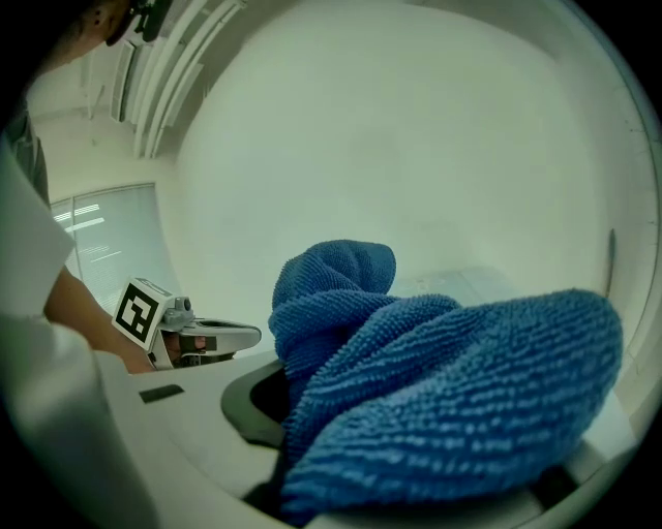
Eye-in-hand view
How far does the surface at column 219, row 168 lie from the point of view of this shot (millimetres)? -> 834 mm
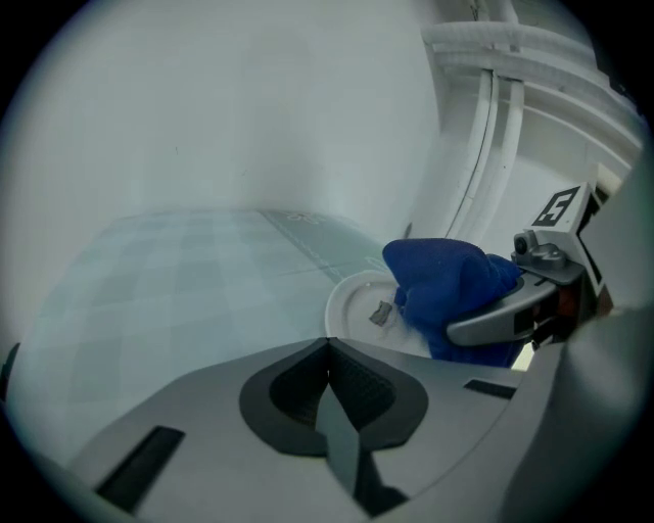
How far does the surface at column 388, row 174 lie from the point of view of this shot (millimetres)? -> 699 mm
